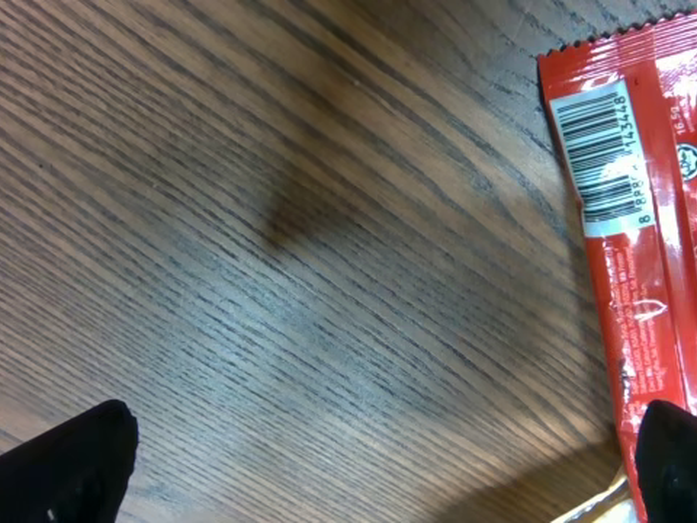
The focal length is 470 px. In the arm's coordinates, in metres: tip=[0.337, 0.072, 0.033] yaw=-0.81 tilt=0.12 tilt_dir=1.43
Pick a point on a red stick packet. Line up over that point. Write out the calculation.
Red stick packet: pixel (628, 84)
Going straight down, the gripper lands at: (387, 330)
Gap right in the image ≈ 0.051 m
Gap up in the image ≈ 0.066 m
Image right, in the arm's axes = (cos(yaw), sin(yaw)) = (cos(-0.81), sin(-0.81)) = (0.689, -0.724)
Image up, in the arm's axes = (-sin(yaw), cos(yaw)) = (0.724, 0.689)
Move = gap right × image right + gap up × image up = 0.051 × (0.689, -0.724) + 0.066 × (0.724, 0.689) = (0.083, 0.009) m
Goal = tip + move = (0.337, 0.072) + (0.083, 0.009) = (0.420, 0.081) m
Length of the move = √(0.083² + 0.009²) = 0.083 m
Already lined up (within 0.02 m)? 0.083 ≥ 0.02, so no
